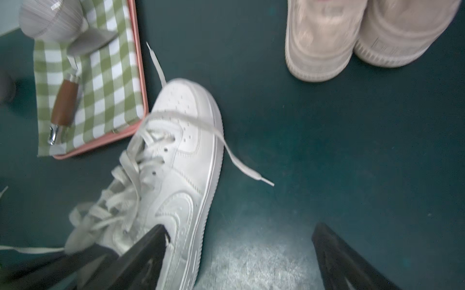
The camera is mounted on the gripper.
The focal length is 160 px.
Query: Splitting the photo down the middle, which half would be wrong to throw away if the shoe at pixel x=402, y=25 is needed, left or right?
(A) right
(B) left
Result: (A) right
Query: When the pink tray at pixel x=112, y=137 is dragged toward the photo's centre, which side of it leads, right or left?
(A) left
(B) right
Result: (B) right
